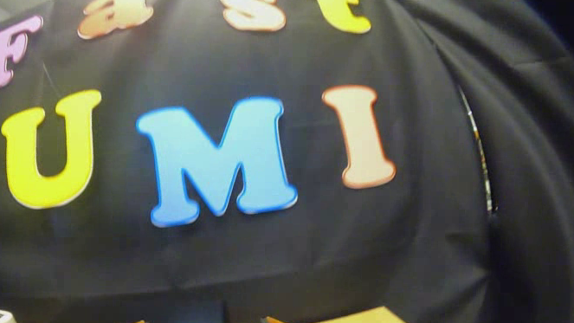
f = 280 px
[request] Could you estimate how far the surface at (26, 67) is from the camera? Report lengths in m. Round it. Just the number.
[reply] 0.49
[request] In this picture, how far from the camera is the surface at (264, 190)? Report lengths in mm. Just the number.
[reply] 616
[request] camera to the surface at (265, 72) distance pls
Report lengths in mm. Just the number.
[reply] 677
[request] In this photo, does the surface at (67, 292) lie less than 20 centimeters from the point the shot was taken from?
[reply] nope
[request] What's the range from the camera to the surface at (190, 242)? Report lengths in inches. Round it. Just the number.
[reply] 22
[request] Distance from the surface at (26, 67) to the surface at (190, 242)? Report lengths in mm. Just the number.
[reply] 757
